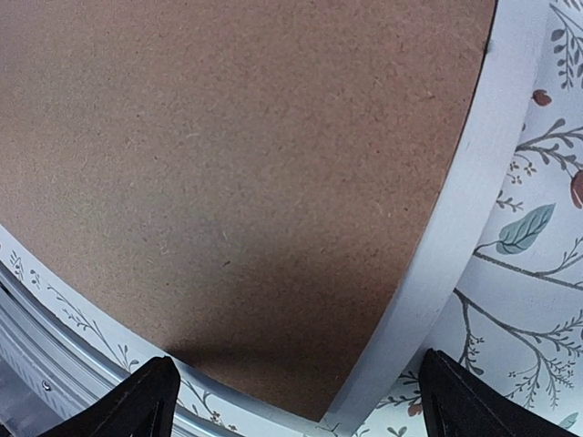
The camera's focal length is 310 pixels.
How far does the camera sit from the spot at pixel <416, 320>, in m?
about 0.074 metres
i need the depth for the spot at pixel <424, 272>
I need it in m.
about 0.071 metres
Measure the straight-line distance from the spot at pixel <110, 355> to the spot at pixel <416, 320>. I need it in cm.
about 15.1 centimetres
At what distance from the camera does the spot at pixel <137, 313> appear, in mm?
about 94 millimetres
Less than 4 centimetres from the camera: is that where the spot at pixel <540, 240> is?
no
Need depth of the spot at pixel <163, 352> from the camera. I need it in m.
about 0.096 metres
